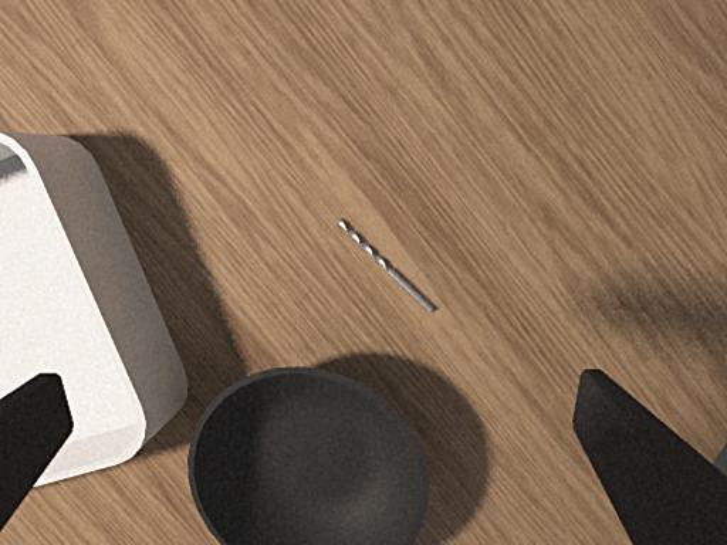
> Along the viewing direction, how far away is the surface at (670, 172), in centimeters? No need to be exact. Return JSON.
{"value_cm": 21}
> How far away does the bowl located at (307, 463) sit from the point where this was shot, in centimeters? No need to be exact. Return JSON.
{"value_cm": 25}
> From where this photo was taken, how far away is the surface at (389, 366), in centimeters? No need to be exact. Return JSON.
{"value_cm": 24}
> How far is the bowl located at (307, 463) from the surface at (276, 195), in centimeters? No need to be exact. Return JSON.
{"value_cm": 13}
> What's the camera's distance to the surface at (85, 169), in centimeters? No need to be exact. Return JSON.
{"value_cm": 23}
